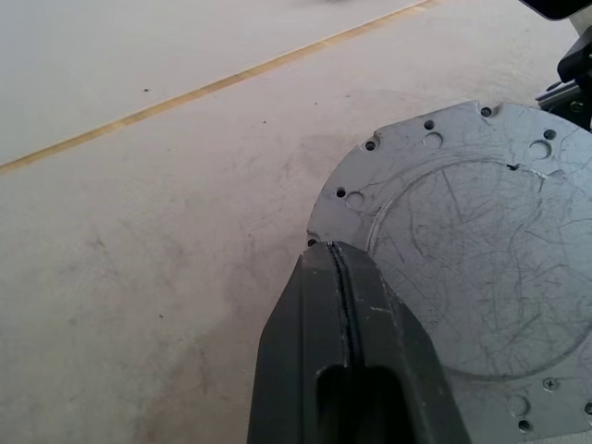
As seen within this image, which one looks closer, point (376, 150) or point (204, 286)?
point (376, 150)

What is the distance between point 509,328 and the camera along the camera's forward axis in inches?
3.49

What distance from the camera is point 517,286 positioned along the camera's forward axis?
0.092m

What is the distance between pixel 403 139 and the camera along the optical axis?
4.27 inches

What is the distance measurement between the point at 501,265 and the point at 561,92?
0.114 meters

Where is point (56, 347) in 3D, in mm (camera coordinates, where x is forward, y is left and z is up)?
(137, 91, -47)

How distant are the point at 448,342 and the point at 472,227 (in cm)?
3.2

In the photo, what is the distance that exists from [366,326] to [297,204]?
5.03 inches

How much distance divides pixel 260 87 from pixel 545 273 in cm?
23.4

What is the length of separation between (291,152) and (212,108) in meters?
0.076

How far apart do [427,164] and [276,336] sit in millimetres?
69

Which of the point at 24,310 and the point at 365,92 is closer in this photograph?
the point at 24,310

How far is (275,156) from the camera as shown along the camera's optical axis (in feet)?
0.700

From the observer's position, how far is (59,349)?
136 mm

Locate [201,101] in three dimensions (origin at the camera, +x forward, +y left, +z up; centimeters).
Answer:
(26.1, 6.8, 8.8)

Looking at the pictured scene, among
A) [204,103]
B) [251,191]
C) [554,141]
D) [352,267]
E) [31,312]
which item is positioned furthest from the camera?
[204,103]

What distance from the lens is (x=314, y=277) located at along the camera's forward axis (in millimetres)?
74

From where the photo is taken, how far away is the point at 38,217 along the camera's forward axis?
180 millimetres

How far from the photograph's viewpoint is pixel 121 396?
125 millimetres

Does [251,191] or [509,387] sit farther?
[251,191]

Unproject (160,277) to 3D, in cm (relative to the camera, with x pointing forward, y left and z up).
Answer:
(15.8, 5.9, -2.3)

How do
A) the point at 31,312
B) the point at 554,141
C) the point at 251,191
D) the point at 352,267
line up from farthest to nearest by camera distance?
the point at 251,191, the point at 31,312, the point at 554,141, the point at 352,267

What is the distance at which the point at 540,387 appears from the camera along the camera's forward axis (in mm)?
83
